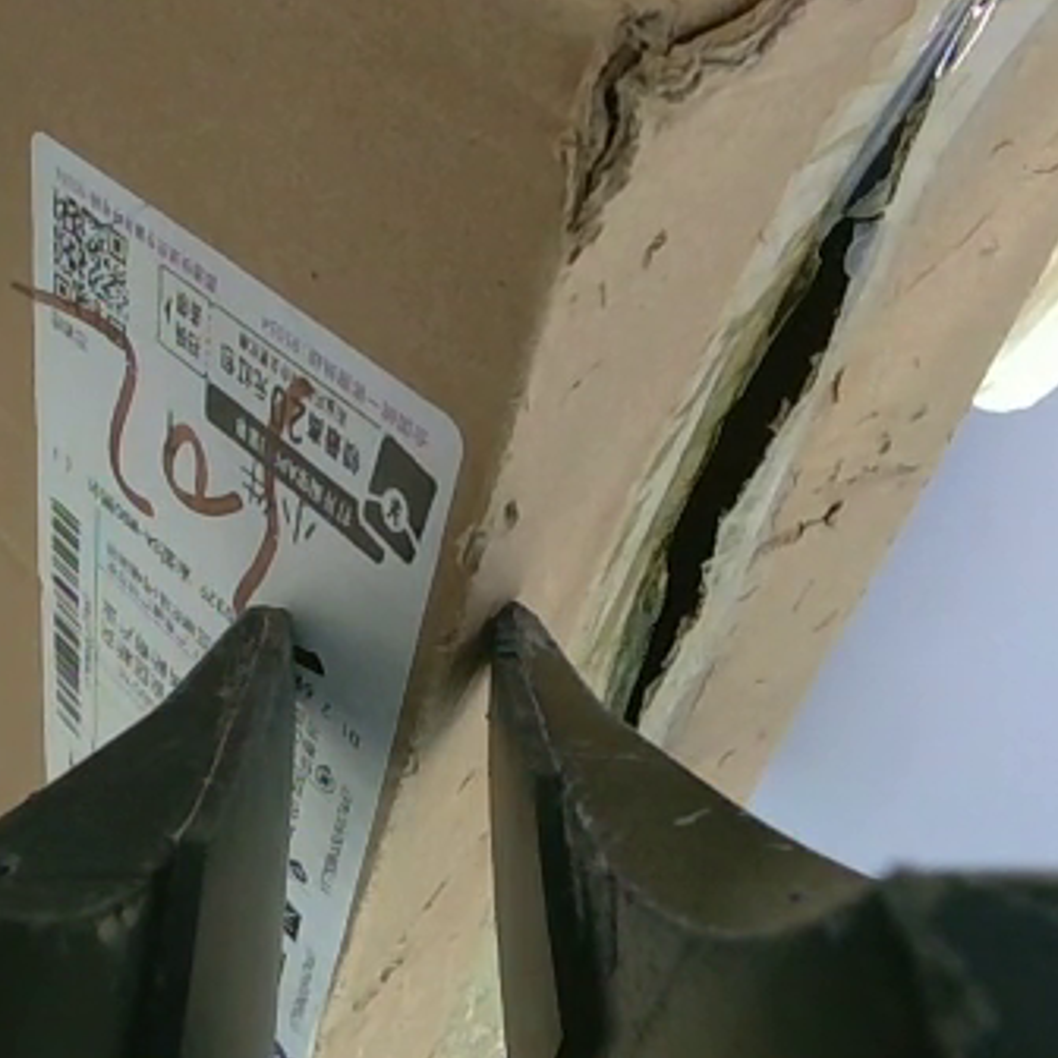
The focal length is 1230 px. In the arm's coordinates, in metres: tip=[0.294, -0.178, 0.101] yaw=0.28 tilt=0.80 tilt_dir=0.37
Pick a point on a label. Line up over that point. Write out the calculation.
Label: pixel (234, 461)
Where the gripper would land: (389, 635)
Gap right in the image ≈ -0.005 m
Gap up in the image ≈ 0.020 m
Image right, in the arm's axes = (cos(yaw), sin(yaw)) = (cos(0.28), sin(0.28)) = (0.961, 0.276)
Image up, in the arm's axes = (-sin(yaw), cos(yaw)) = (-0.276, 0.961)
Move = gap right * image right + gap up * image up = -0.005 * (0.961, 0.276) + 0.020 * (-0.276, 0.961) = (-0.010, 0.018) m
Target = tip + move = (0.294, -0.178) + (-0.010, 0.018) = (0.284, -0.160) m
Distance to move = sqrt((-0.010)^2 + 0.018^2) = 0.021 m
Lined up before the move (within 0.02 m)? 0.021 >= 0.02, so no
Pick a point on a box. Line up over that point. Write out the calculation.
Box: pixel (524, 159)
Where the gripper would land: (389, 635)
Gap right in the image ≈ 0.006 m
Gap up in the image ≈ 0.068 m
Image right, in the arm's axes = (cos(yaw), sin(yaw)) = (cos(0.28), sin(0.28)) = (0.961, 0.276)
Image up, in the arm's axes = (-sin(yaw), cos(yaw)) = (-0.276, 0.961)
Move = gap right * image right + gap up * image up = 0.006 * (0.961, 0.276) + 0.068 * (-0.276, 0.961) = (-0.013, 0.067) m
Target = tip + move = (0.294, -0.178) + (-0.013, 0.067) = (0.281, -0.111) m
Distance to move = sqrt((-0.013)^2 + 0.067^2) = 0.068 m
Lined up before the move (within 0.02 m)? 0.068 >= 0.02, so no
